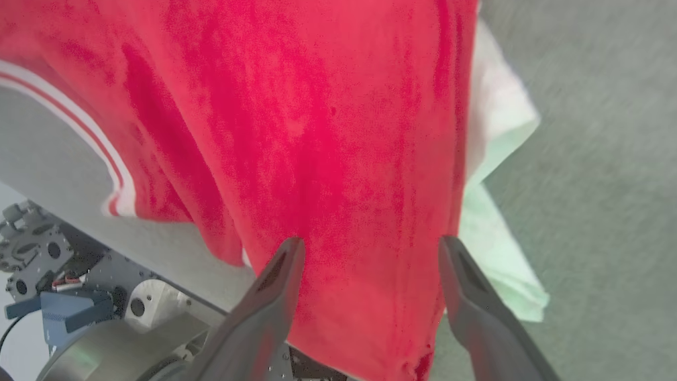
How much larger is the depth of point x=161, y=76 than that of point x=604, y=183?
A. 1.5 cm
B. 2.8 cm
B. 2.8 cm
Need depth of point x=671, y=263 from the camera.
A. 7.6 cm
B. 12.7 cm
B. 12.7 cm
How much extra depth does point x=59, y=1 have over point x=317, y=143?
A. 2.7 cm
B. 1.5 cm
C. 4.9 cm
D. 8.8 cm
A. 2.7 cm
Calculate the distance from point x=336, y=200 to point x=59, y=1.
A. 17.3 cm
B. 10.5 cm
A. 17.3 cm
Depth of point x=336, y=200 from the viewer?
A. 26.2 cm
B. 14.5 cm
B. 14.5 cm
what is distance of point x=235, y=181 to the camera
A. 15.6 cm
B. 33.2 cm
A. 15.6 cm
